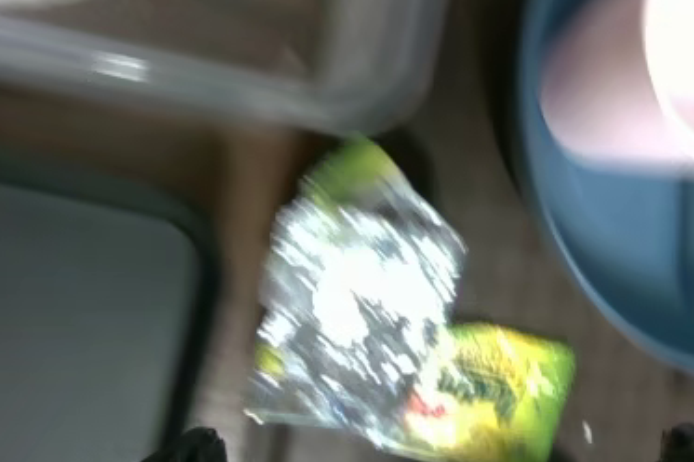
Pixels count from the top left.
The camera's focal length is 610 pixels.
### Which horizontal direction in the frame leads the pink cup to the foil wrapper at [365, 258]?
left

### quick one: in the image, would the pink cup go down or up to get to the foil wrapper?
down

